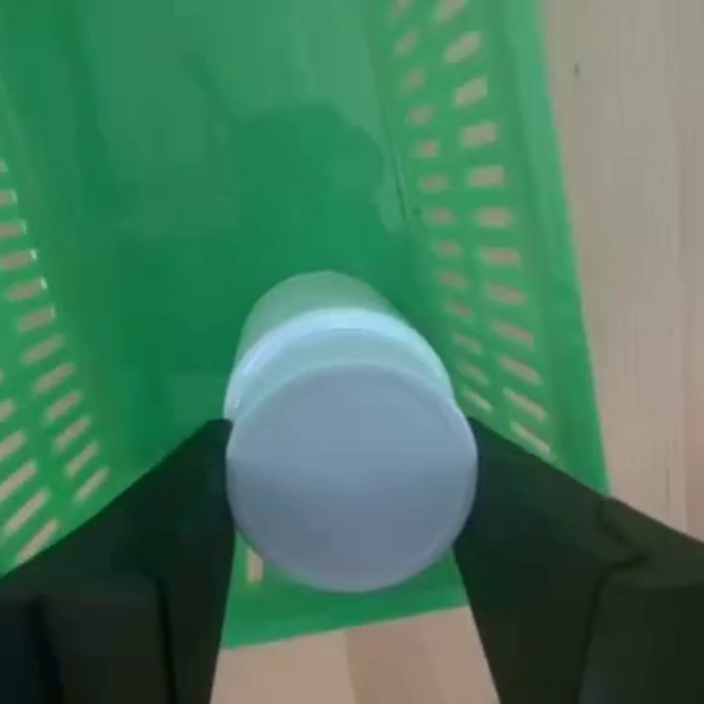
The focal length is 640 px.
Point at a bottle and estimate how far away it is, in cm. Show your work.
Location: (345, 450)
Endpoints: (231, 432), (472, 432)
Size in pixels = 472 - 231 = 241 px
Physical size ≈ 3.2 cm
Depth = focal length · physical size / size in pixels = 640 · 3.2 / 241 = 8.5 cm
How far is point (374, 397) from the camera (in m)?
0.084
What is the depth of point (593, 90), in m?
0.140
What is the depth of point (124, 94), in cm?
14.4
